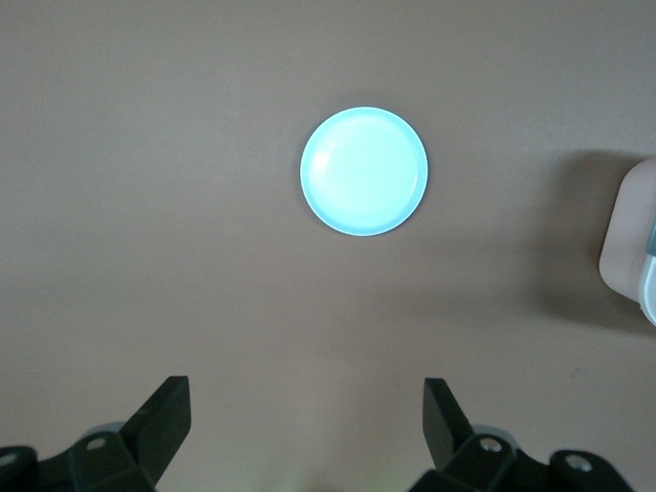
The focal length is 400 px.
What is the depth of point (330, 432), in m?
0.674
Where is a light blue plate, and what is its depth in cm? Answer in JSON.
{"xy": [363, 163], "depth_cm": 59.1}
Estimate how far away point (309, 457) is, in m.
0.685
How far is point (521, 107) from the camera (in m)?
0.567
